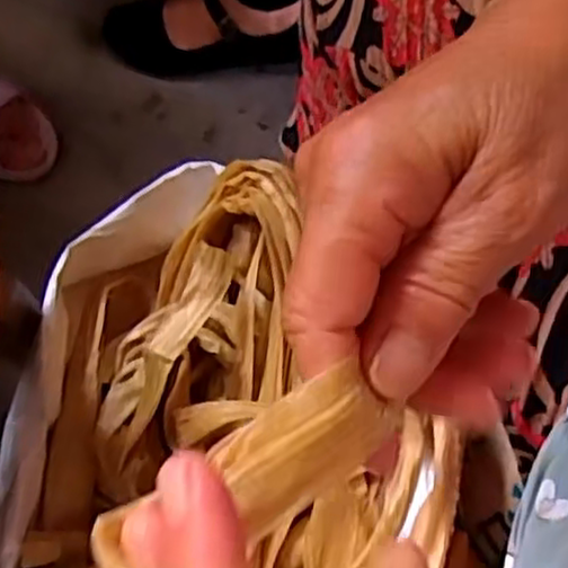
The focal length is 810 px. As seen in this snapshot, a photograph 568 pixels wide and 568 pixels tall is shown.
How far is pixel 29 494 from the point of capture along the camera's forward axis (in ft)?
1.428

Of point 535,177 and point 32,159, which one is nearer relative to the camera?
point 535,177

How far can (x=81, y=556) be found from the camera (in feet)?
1.472

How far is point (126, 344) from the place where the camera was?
0.488 meters

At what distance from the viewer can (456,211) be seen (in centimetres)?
19.5

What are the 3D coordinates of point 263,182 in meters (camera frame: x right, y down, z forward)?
(-0.012, -0.058, 0.457)

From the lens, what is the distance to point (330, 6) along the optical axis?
42.2 centimetres

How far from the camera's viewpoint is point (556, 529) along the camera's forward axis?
33.8 cm

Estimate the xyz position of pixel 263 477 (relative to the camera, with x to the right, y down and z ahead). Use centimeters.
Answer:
(-0.5, 4.4, 18.9)

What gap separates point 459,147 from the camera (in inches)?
7.44

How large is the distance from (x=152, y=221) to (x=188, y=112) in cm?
36.1

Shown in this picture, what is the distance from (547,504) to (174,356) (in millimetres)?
188

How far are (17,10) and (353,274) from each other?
748mm

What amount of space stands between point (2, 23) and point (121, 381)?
518mm

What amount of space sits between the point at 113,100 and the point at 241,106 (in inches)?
5.12

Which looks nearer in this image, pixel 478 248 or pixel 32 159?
pixel 478 248

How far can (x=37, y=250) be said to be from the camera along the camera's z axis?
0.835 metres

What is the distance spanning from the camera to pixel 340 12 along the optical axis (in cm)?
42.0

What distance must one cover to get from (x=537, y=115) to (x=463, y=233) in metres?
0.033

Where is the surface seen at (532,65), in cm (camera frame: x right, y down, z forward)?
(5.9, -5.2, 19.3)
